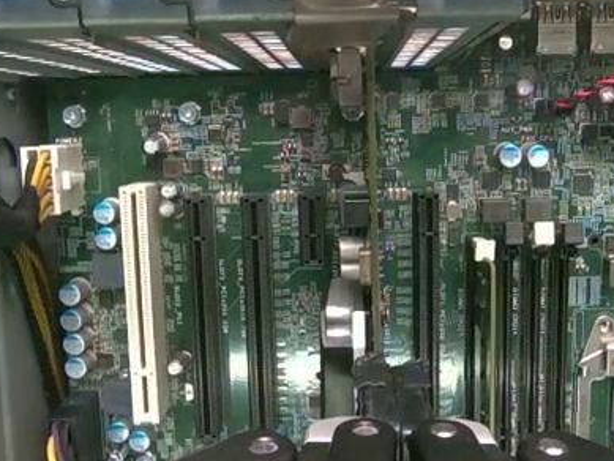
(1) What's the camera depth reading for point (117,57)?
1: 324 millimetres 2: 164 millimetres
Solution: 2
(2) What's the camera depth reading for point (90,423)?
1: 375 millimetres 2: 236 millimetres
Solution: 2
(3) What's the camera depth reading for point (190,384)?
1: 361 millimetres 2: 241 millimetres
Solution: 2
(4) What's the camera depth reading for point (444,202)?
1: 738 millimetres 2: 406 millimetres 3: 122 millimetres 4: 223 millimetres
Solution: 4
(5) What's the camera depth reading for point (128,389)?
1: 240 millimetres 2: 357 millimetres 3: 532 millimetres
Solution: 1
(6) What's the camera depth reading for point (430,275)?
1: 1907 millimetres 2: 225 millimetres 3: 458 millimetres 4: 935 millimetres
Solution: 2
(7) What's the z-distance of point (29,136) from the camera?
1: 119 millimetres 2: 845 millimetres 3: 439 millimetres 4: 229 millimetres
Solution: 4
